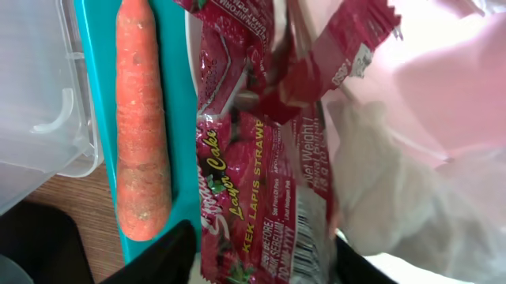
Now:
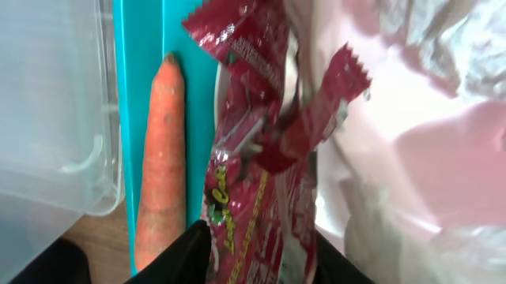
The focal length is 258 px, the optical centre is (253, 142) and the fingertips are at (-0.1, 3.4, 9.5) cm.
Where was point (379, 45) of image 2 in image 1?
out of view
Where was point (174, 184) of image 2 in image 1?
[152, 136]
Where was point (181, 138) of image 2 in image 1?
[156, 84]
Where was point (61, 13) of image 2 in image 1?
out of view
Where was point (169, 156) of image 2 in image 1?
[143, 104]
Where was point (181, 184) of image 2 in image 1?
[160, 135]
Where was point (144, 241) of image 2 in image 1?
[125, 199]
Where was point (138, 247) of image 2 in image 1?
[120, 206]
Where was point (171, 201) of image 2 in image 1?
[149, 155]
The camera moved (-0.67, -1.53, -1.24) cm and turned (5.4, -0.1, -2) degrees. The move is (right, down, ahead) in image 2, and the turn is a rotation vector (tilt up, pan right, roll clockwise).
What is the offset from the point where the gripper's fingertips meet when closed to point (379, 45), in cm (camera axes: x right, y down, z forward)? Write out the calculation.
In image 1: out of view, so can't triangulate
Estimated depth ~ 10.5 cm
Right of the camera = (x - centre x) * depth / focal length = (379 - 253) * 10.5 / 258 = 5.1 cm
Down from the camera = (y - centre y) * depth / focal length = (45 - 142) * 10.5 / 258 = -3.9 cm
Offset = (right, down, depth) - fingertips = (5.1, -3.9, 10.5) - (-0.1, 3.4, 9.5) = (5.2, -7.3, 1.0) cm
If I closed now, would that point be between the fingertips? no
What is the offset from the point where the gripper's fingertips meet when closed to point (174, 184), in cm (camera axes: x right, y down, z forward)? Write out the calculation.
In image 1: (152, 136)
Lens distortion: small
With the camera's turn undone = (152, 136) rotated by (-5.4, 0.1, 2) degrees = (152, 157)
Disparity in y = 157 - 184 = -27 px
Pixels from centre = 157 - 142 = 15 px
Depth = (focal length * move down - pixels from centre * move ahead) / disparity = (258 * (-1.53) - 15 * (-1.24)) / (-27) = (-394.74 - (-18.6)) / (-27) = -376.14 / (-27) = 13.9 cm
Right of the camera = (x - centre x) * depth / focal length = (174 - 253) * 13.9 / 258 = -4.3 cm
Down from the camera = (y - centre y) * depth / focal length = (184 - 142) * 13.9 / 258 = 2.3 cm
Offset = (right, down, depth) - fingertips = (-4.3, 2.3, 13.9) - (-0.1, 3.4, 9.5) = (-4.2, -1.1, 4.4) cm
If I closed now, would that point be between the fingertips? no
